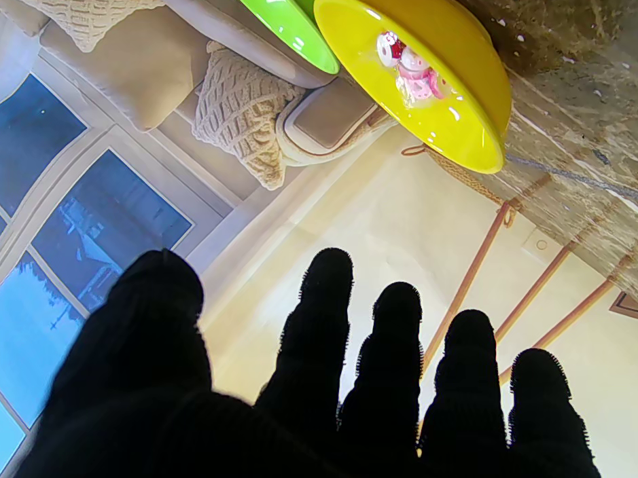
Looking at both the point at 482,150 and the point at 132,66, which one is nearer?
the point at 482,150

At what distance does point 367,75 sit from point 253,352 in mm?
463

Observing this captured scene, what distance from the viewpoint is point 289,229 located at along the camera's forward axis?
0.59 meters

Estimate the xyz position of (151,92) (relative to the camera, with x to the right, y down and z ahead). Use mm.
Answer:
(-287, -253, 670)

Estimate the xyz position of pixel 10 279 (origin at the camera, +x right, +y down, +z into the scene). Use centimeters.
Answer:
(-51.1, 6.8, 65.9)

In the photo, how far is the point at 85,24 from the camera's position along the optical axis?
27.80 inches

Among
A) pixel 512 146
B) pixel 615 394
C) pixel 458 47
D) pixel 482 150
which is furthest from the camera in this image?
pixel 615 394

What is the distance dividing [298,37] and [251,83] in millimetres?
320

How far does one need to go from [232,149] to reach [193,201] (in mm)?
102

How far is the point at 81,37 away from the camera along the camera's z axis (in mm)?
704

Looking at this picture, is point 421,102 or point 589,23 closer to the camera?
point 589,23

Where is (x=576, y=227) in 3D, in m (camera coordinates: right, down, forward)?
(0.259, -0.012, 0.351)

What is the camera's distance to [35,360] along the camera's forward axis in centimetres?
61.9

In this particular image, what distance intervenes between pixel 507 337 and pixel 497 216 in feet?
0.59

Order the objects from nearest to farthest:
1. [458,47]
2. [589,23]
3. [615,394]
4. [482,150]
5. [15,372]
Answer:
[589,23] → [458,47] → [482,150] → [615,394] → [15,372]

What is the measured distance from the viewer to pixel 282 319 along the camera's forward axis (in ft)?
1.95

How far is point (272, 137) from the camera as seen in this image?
23.79 inches

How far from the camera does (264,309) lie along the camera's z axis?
59.7 cm

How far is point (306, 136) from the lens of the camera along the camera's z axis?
0.60 metres

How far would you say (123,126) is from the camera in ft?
2.16

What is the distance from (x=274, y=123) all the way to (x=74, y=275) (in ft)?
1.32

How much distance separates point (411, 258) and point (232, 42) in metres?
0.48

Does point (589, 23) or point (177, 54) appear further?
point (177, 54)
